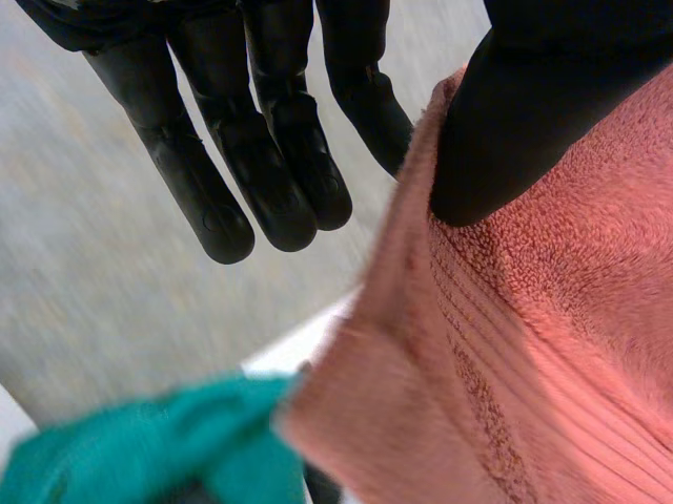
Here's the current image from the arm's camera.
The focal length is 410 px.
Of the spot at (189, 434) and the spot at (27, 231), the one in front from the camera's view is the spot at (189, 434).
The estimated distance from the spot at (202, 424) to the spot at (3, 413) is 0.462 metres.
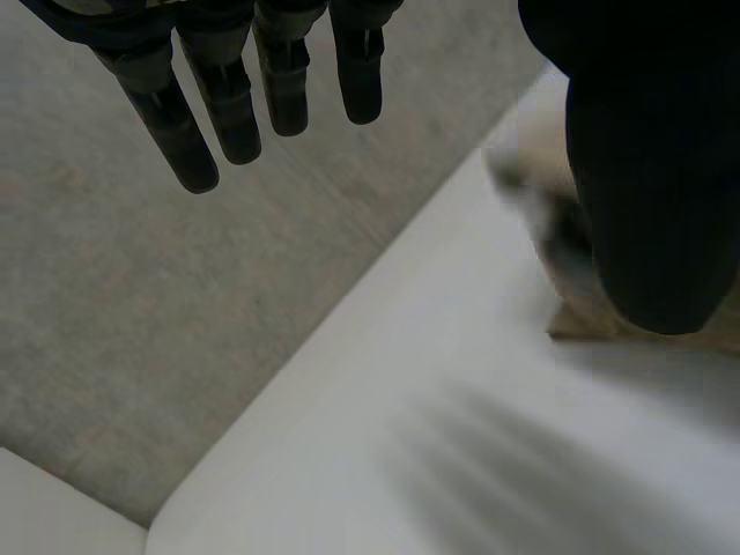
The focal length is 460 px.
Of the spot at (480, 143) and the spot at (14, 206), the one in front from the camera's view is the spot at (14, 206).
The estimated distance from the spot at (338, 516) to the spot at (14, 206) is 0.565 metres.
